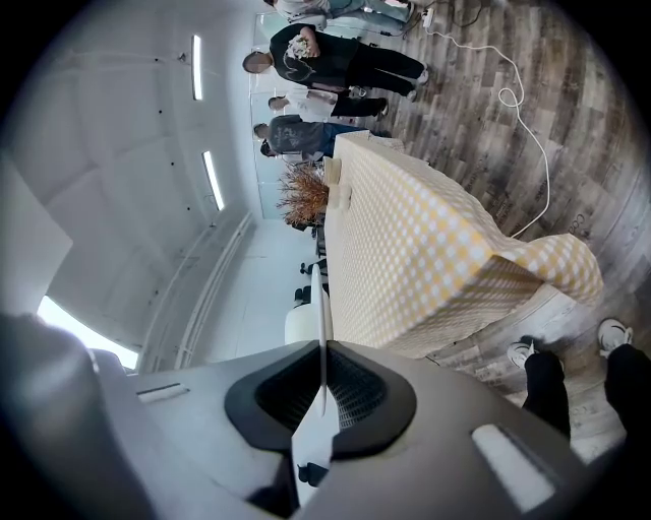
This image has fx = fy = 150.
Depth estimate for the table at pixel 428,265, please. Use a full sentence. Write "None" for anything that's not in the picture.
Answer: The image puts the table at pixel 428,265 at a depth of 0.16 m.
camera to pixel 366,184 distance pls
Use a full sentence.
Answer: Along the camera's viewing axis, pixel 366,184 is 0.37 m out.
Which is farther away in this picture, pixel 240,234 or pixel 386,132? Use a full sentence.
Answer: For pixel 240,234 versus pixel 386,132, the deeper object is pixel 240,234.
